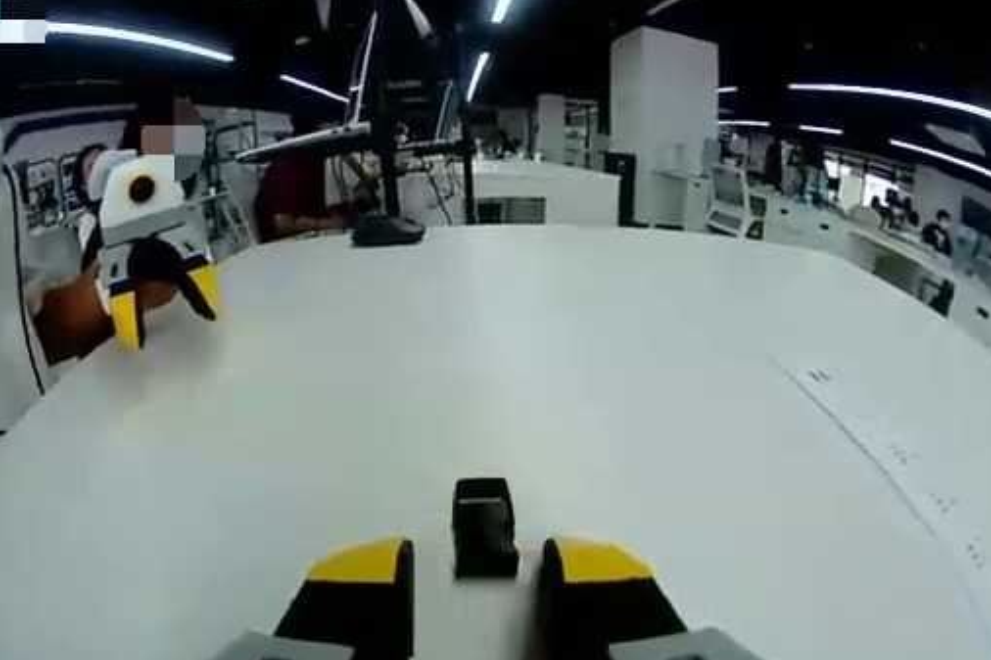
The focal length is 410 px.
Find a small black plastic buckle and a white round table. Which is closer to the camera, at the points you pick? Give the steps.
Small black plastic buckle: at (484, 529), depth ≈ 11.7 cm
White round table: at (641, 408), depth ≈ 19.6 cm
Compare the depths: 11.7 < 19.6
Closer to the camera: small black plastic buckle
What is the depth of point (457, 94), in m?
1.35
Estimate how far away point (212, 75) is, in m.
3.33
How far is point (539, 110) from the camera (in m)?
5.16
